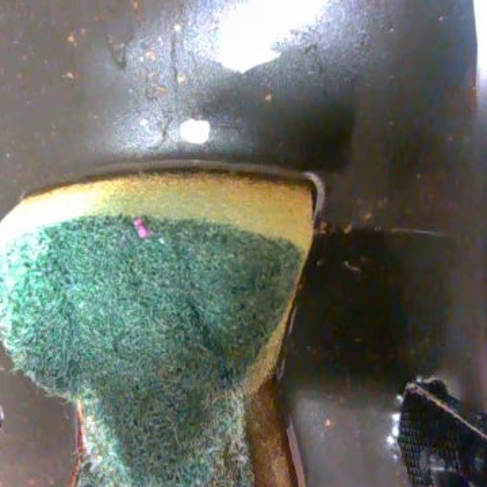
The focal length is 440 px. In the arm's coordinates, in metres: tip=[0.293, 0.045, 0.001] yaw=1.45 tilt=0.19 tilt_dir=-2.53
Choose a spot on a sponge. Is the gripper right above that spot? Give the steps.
Sponge: at (144, 268)
Where the gripper would land: (195, 402)
Offset right in the picture ~ -0.008 m
Offset up in the picture ~ 0.033 m
Picture right, in the arm's axes = (cos(yaw), sin(yaw)) = (cos(1.45), sin(1.45)) = (0.121, 0.993)
Picture up, in the arm's axes = (-sin(yaw), cos(yaw)) = (-0.993, 0.121)
Move = offset right * picture right + offset up * picture up = -0.008 * (0.121, 0.993) + 0.033 * (-0.993, 0.121) = (-0.034, -0.004) m
Target = tip + move = (0.293, 0.045) + (-0.034, -0.004) = (0.259, 0.041) m
Distance to move = sqrt((-0.034)**2 + (-0.004)**2) = 0.034 m
Lined up (within 0.02 m)? 0.034 >= 0.02, so no
